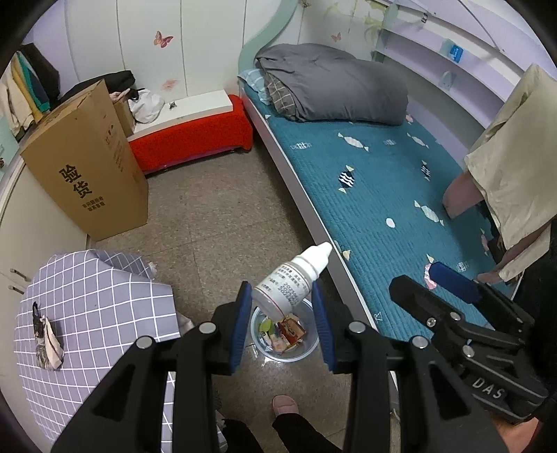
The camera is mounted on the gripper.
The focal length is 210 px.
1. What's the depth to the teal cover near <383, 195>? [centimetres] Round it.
About 80 cm.
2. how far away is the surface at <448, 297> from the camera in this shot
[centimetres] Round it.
About 59 cm.
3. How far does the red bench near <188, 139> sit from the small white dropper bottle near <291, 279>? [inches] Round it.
About 52 in.
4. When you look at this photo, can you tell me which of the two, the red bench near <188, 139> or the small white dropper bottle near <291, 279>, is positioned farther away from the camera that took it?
The red bench.
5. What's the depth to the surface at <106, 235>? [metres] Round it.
About 1.01 m.
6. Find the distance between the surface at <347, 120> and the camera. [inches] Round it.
About 42 in.
